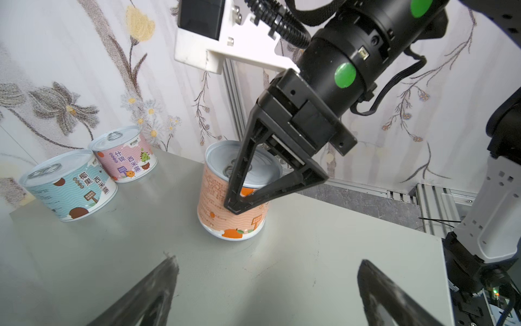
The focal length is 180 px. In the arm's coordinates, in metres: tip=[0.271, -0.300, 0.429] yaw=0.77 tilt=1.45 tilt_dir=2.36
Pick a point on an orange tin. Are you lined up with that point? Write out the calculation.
Orange tin: at (217, 197)
Spot straight below the gripper: (279, 321)
Gap right in the picture ≈ -0.042 m
Gap up in the picture ≈ 0.062 m
Picture right, in the arm's axes = (cos(yaw), sin(yaw)) = (cos(0.77), sin(0.77)) = (0.718, 0.696)
Picture up, in the arm's axes = (-sin(yaw), cos(yaw)) = (-0.696, 0.718)
Move = gap right · picture right + gap up · picture up = -0.042 · (0.718, 0.696) + 0.062 · (-0.696, 0.718) = (-0.073, 0.015) m
Target = tip + move = (0.271, -0.300) + (-0.073, 0.015) = (0.198, -0.285) m
Length of the move = √((-0.073)² + 0.015²) = 0.075 m
Lined up (within 0.02 m)? 0.075 ≥ 0.02, so no
